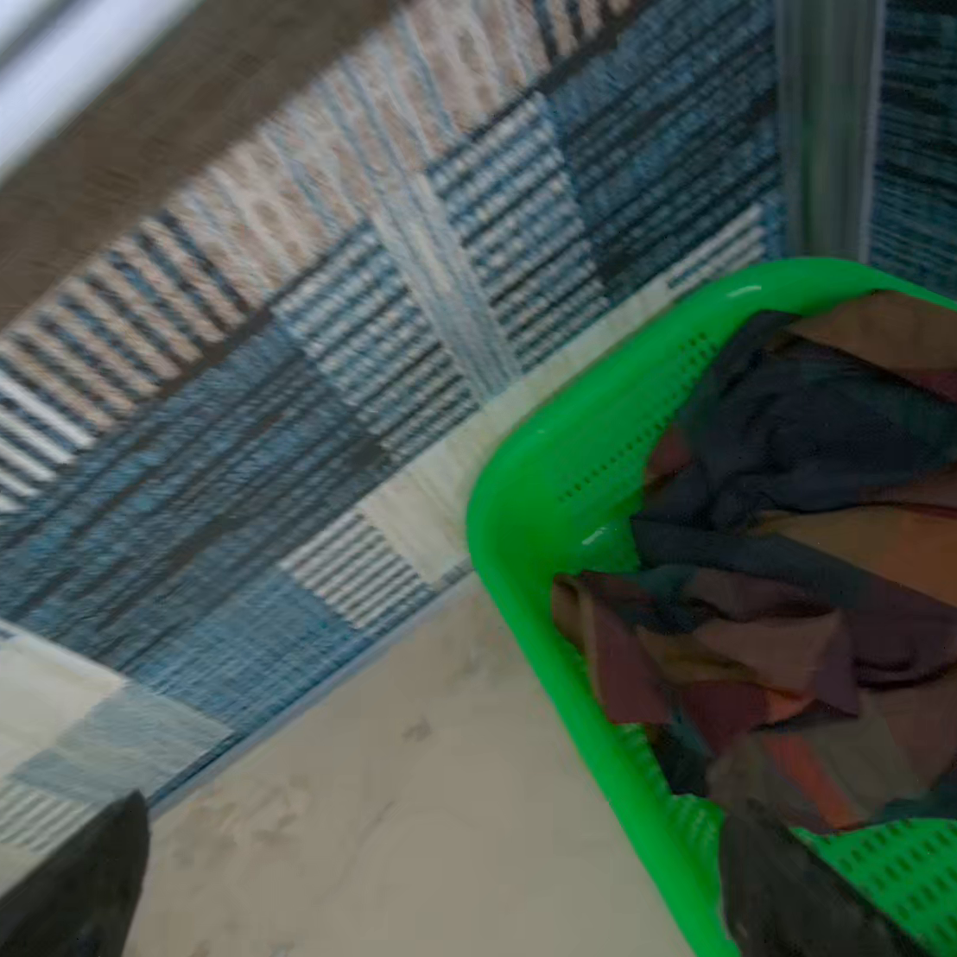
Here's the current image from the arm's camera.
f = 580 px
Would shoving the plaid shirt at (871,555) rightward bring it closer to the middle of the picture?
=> no
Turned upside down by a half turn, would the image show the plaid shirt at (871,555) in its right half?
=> no
